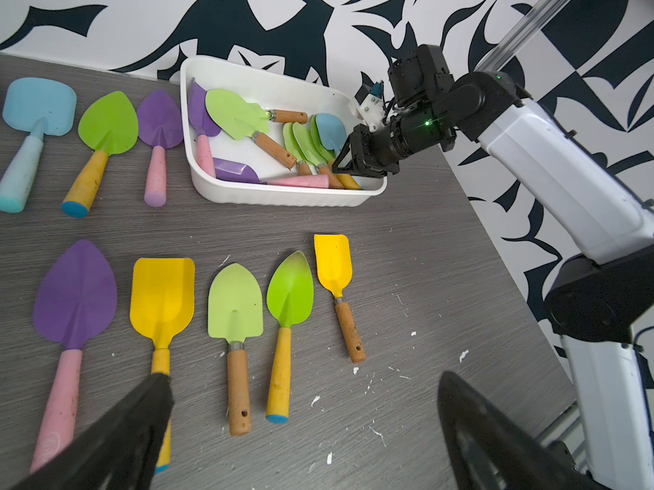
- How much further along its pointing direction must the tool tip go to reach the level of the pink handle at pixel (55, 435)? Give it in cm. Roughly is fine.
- Approx. 7cm.
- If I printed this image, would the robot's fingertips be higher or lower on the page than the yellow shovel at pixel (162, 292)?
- In the image, the robot's fingertips appear lower than the yellow shovel at pixel (162, 292).
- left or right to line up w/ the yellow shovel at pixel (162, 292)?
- I'm going with left.
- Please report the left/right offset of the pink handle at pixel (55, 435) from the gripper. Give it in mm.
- For the pink handle at pixel (55, 435): 206mm left.
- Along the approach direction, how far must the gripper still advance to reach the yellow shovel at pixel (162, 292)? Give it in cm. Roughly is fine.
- I'd say 20cm.
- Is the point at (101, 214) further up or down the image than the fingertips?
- In the image, the point at (101, 214) appears further up.
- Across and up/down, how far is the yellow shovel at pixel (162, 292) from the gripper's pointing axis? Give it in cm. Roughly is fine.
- Move the gripper 16cm left and 12cm down.
